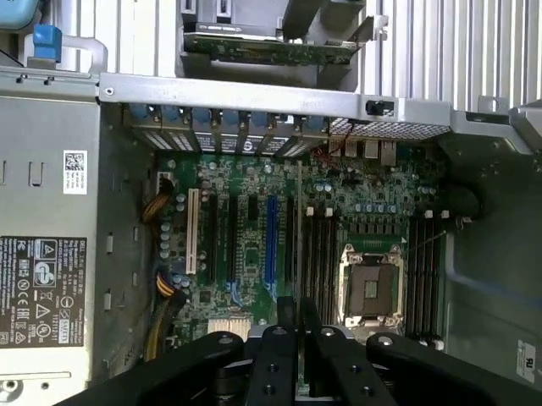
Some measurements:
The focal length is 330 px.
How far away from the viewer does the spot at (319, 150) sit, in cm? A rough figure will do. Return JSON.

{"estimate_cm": 35}

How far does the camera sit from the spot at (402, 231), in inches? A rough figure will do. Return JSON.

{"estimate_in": 15}

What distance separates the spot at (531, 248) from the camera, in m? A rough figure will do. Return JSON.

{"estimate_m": 0.28}

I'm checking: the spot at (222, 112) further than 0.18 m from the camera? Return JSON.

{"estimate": true}

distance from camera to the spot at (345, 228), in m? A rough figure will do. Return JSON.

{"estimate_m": 0.37}

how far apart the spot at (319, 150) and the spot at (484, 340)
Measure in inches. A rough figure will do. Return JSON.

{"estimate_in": 10}

